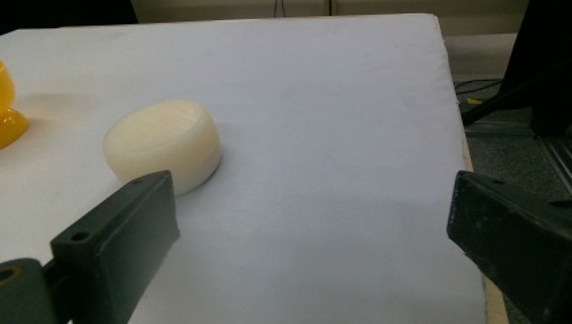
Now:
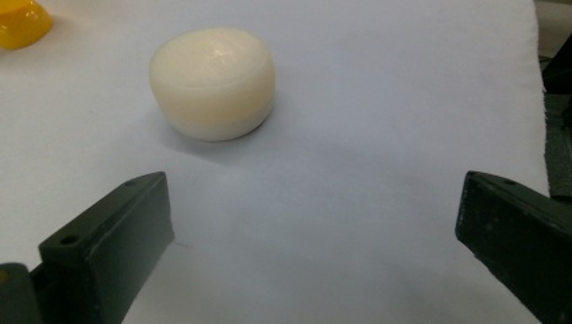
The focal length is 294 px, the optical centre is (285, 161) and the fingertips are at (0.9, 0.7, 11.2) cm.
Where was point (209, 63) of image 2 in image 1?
[153, 129]
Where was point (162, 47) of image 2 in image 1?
[114, 125]
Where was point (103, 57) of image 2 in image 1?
[71, 145]
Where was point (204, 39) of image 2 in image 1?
[149, 112]
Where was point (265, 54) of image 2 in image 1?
[202, 115]
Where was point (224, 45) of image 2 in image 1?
[167, 113]
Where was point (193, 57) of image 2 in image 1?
[140, 127]
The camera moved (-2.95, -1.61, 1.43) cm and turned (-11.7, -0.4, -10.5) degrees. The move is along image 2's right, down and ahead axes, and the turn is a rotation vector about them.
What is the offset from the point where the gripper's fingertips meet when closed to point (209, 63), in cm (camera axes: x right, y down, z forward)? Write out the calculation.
In image 1: (153, 129)
Lens distortion: small
With the camera's turn undone = (153, 129) rotated by (11.7, 0.4, 10.5) degrees = (163, 41)
Parallax in x = 163 - 209 = -46 px
Pixels from centre = 163 - 285 = -122 px
Depth = (focal length * move right - pixels from centre * move ahead) / parallax = (294 * (-2.95) - (-122) * 1.43) / (-46) = (-867.3 - (-174.46)) / (-46) = -692.84 / (-46) = 15.1 cm
Right of the camera = (x - centre x) * depth / focal length = (209 - 285) * 15.1 / 294 = -3.9 cm
Down from the camera = (y - centre y) * depth / focal length = (63 - 161) * 15.1 / 294 = -5.0 cm
Offset = (right, down, depth) - fingertips = (-3.9, -5.0, 15.1) - (0.9, 0.7, 11.2) = (-4.8, -5.7, 3.9) cm
Between the fingers? no
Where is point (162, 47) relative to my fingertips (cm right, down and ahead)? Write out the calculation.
In image 1: (114, 125)
Lens distortion: small
With the camera's turn undone = (114, 125) rotated by (11.7, 0.4, 10.5) degrees = (122, 29)
Parallax in x = 122 - 162 = -40 px
Pixels from centre = 122 - 285 = -163 px
Depth = (focal length * move right - pixels from centre * move ahead) / parallax = (294 * (-2.95) - (-163) * 1.43) / (-40) = (-867.3 - (-233.09)) / (-40) = -634.21 / (-40) = 15.9 cm
Right of the camera = (x - centre x) * depth / focal length = (162 - 285) * 15.9 / 294 = -6.7 cm
Down from the camera = (y - centre y) * depth / focal length = (47 - 161) * 15.9 / 294 = -6.2 cm
Offset = (right, down, depth) - fingertips = (-6.7, -6.2, 15.9) - (0.9, 0.7, 11.2) = (-7.6, -6.9, 4.7) cm
Between the fingers? no
